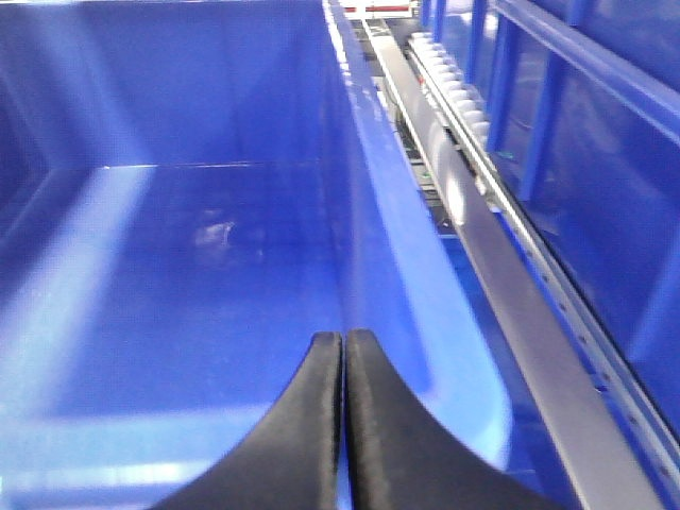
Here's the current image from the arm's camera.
Pixel <564, 24> sits 42.1 cm from the camera.
Ranking pixel <273, 204> and pixel <395, 217> by depth, the farther comes out as pixel <273, 204>.
Measured from the camera, pixel <327, 407> is 8.4 cm away.
From the viewpoint of this photo, pixel <107, 425> is 14.2 cm away.
Pixel <309, 492> appears at a camera distance of 6.1 cm.
Seen from the camera, pixel <230, 287> lies at a depth of 41.8 cm.
